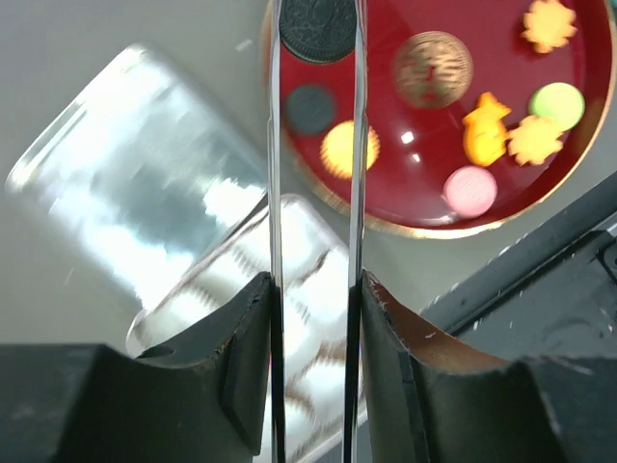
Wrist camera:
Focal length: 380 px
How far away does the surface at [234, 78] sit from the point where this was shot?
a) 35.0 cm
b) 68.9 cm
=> a)
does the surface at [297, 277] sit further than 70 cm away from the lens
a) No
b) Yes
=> a)
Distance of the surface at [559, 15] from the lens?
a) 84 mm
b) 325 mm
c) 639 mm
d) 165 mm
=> b)
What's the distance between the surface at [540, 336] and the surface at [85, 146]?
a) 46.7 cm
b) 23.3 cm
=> a)
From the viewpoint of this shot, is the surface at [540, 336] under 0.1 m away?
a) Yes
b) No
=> b)
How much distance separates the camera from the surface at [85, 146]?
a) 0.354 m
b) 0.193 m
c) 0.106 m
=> a)
